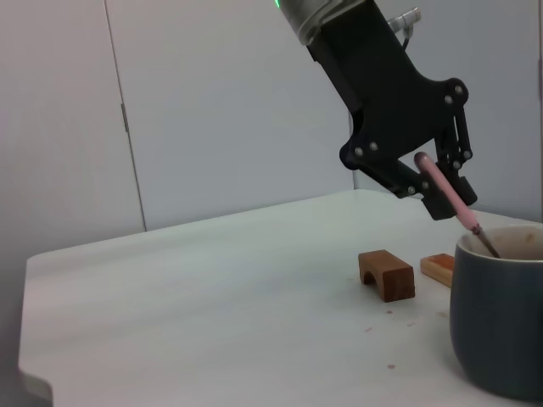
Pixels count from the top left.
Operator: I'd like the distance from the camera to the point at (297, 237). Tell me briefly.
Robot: Roughly 0.709 metres from the viewpoint.
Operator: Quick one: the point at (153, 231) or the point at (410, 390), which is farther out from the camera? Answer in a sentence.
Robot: That would be the point at (153, 231).
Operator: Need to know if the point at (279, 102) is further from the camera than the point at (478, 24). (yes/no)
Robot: Yes
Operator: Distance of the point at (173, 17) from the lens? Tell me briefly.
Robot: Close to 0.820 metres.
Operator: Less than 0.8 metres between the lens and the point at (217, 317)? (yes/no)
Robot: Yes
